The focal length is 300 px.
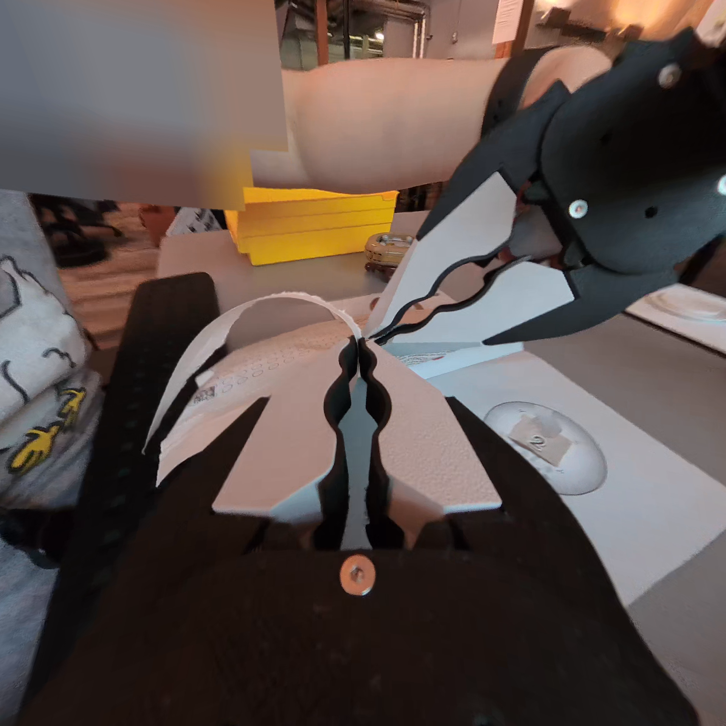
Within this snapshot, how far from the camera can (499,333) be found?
142 millimetres

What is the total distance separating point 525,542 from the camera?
0.058 meters

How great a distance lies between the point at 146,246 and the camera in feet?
8.801

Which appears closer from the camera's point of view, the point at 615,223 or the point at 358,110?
the point at 615,223

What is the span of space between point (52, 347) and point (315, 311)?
0.849ft

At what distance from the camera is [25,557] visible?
0.177 meters

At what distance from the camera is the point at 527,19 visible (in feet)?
8.570

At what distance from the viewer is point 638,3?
490.3 cm

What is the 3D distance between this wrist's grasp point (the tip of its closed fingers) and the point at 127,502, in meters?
0.171

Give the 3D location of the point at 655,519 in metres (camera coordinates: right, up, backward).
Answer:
(0.190, -0.101, -0.197)

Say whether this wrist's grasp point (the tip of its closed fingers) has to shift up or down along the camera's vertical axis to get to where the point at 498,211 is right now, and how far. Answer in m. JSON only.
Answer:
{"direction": "up", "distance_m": 0.051}

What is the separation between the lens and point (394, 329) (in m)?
0.164

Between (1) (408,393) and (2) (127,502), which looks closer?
(1) (408,393)

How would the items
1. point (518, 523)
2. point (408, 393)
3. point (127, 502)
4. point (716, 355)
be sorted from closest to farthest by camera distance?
point (518, 523), point (408, 393), point (127, 502), point (716, 355)

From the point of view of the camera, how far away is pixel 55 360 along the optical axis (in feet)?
0.670

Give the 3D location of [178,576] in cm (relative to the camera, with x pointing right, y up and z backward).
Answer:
(-3.2, -3.7, -5.4)

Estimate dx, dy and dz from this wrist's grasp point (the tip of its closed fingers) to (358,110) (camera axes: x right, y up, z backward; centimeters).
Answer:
(-0.2, 17.6, -7.5)

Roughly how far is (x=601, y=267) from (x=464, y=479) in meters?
0.112

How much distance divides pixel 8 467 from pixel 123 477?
55 mm

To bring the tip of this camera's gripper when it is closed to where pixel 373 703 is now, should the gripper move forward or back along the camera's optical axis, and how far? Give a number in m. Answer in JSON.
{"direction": "back", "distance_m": 0.115}

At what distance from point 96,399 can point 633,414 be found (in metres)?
0.460

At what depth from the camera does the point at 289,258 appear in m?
0.545

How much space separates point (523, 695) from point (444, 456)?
0.041 m

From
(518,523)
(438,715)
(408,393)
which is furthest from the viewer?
(408,393)

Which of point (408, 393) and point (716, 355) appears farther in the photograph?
point (716, 355)

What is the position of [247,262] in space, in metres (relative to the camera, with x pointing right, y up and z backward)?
(-0.207, 0.178, -0.543)

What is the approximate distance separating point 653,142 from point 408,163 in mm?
170
